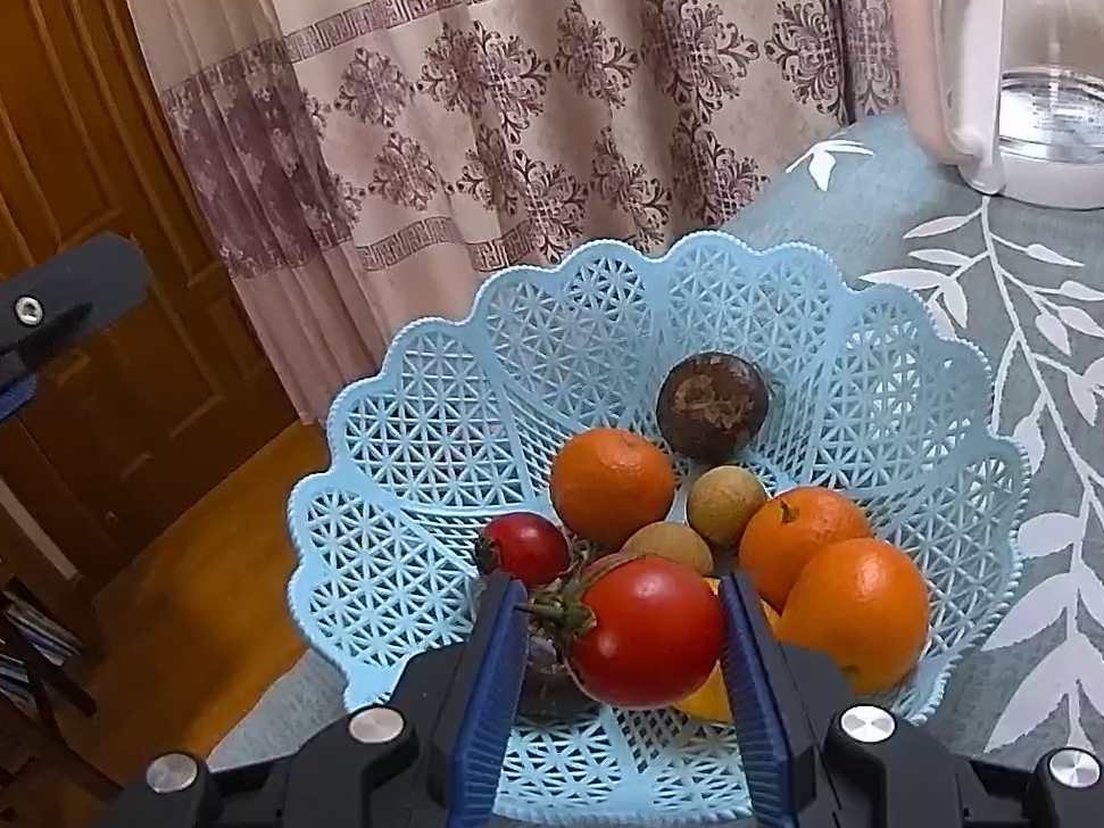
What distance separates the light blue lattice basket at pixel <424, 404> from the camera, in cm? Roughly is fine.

25

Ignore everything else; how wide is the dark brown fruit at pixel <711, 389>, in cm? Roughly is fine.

4

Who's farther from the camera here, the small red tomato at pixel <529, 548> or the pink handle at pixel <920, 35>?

pink handle

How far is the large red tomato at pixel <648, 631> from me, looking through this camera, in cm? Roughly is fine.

11

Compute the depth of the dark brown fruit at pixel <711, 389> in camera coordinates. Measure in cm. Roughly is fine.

25

